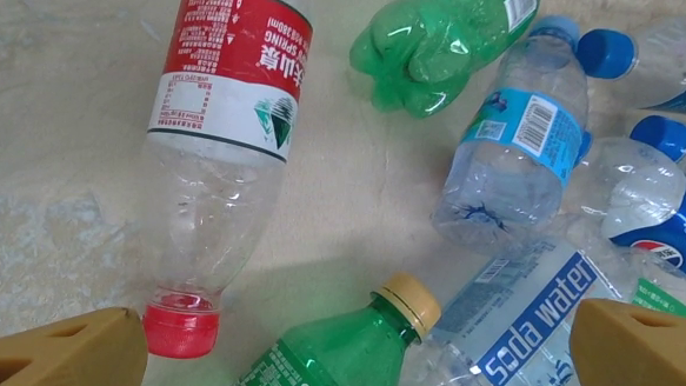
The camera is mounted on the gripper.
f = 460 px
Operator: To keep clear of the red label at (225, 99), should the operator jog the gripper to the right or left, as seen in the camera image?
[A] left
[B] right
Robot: [B] right
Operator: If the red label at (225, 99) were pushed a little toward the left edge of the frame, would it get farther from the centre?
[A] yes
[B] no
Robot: [A] yes
